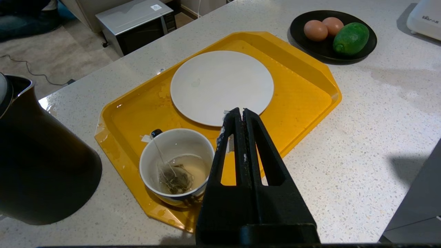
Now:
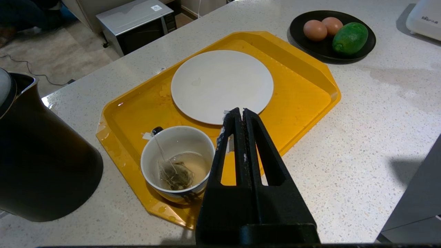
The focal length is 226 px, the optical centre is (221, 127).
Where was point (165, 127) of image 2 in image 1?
[164, 129]
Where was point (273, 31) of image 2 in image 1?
[273, 31]
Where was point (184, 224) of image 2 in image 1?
[183, 227]
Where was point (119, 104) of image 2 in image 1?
[118, 106]
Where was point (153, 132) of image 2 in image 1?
[152, 134]
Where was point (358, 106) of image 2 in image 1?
[359, 107]
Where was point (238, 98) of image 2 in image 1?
[237, 98]
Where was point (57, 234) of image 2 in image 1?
[55, 237]
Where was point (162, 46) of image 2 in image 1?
[161, 47]
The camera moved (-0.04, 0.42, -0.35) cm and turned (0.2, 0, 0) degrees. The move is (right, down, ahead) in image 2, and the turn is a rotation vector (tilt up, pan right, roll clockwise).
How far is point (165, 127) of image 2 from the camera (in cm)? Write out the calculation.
Same point in image 1: (164, 129)
Lens distortion: small
Corrected for the turn = (164, 129) rotated by (-0.2, 0, 0) degrees = (164, 130)
Disparity in y = 130 − 127 = 3 px, too small to triangulate
Estimated depth ≈ 41.8 cm
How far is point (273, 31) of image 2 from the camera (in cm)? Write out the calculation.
Same point in image 1: (273, 31)
Lens distortion: small
Corrected for the turn = (273, 31) rotated by (-0.2, 0, 0) degrees = (273, 32)
Disparity in y = 32 − 31 = 1 px, too small to triangulate
Estimated depth ≈ 59.3 cm
